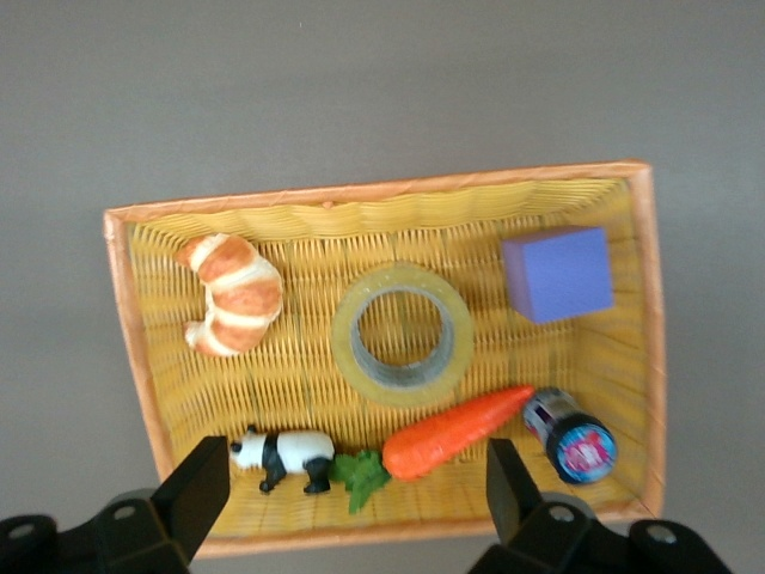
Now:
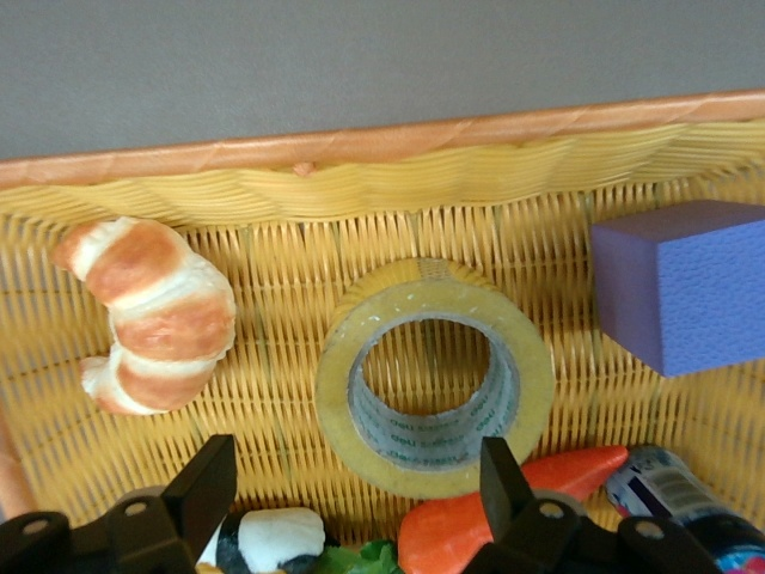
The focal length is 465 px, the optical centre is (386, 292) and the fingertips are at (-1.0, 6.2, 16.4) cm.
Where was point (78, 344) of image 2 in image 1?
[183, 313]
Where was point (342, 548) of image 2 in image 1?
[345, 456]
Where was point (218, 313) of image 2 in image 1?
[274, 289]
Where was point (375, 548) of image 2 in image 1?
[367, 455]
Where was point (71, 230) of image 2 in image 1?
[187, 241]
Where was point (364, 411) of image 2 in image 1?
[361, 354]
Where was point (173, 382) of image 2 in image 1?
[246, 330]
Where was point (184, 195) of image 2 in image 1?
[258, 220]
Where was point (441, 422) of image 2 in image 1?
[411, 368]
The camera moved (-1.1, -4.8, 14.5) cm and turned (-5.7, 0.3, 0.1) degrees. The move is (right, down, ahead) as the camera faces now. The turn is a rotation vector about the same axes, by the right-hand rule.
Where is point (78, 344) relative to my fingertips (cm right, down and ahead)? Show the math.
In image 1: (183, 313)
Lens distortion: small
Corrected for the turn = (183, 313) rotated by (5.7, -0.3, -0.1) degrees = (180, 267)
Shift in x = 180 - 78 = 102 px
Pixels from centre = 180 - 386 = -206 px
Depth = (focal length × move right - pixels from centre × move ahead) / shift = (465 × (-1.1) - (-206) × 14.5) / 102 = (-511.5 - (-2987)) / 102 = 2475.5 / 102 = 24.3 cm
Right of the camera ≈ -16.3 cm
Down from the camera ≈ 2.8 cm
Offset = (right, down, depth) - fingertips = (-16.3, 2.8, 24.3) - (-1.0, 6.2, 16.4) = (-15.3, -3.4, 7.9) cm
Between the fingers? no
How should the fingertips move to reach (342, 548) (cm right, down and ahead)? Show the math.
In image 1: (345, 456)
Lens distortion: small
Corrected for the turn = (345, 456) rotated by (5.7, -0.3, -0.1) degrees = (344, 406)
Shift in y = 406 - 548 = -142 px
Pixels from centre = 406 - 292 = 114 px
Depth = (focal length × move down - pixels from centre × move ahead) / shift = (465 × (-4.8) - 114 × 14.5) / (-142) = (-2232 - 1653) / (-142) = -3885 / (-142) = 27.4 cm
Right of the camera ≈ -2.6 cm
Down from the camera ≈ 15.3 cm
Offset = (right, down, depth) - fingertips = (-2.6, 15.3, 27.4) - (-1.0, 6.2, 16.4) = (-1.6, 9.1, 11.0) cm
Between the fingers? no
